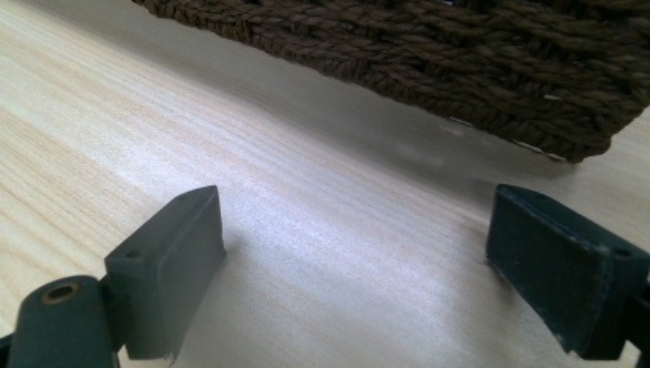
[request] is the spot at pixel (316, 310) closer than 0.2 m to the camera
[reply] yes
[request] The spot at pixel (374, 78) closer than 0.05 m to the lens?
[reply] no
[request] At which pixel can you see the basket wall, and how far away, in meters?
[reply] (460, 69), 0.103 m
